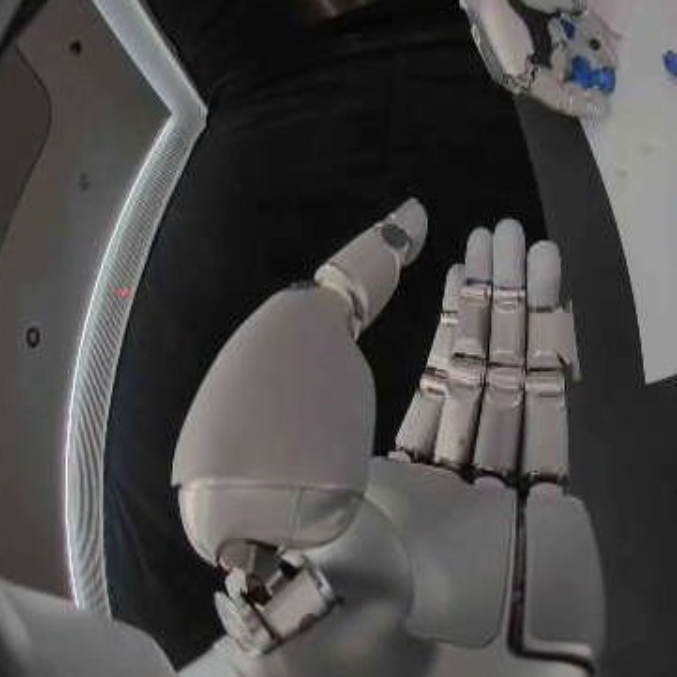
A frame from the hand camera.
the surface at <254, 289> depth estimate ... 82.3 centimeters
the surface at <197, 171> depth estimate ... 121.6 centimeters
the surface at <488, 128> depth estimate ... 63.7 centimeters
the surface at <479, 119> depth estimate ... 66.0 centimeters
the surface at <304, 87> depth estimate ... 105.9 centimeters
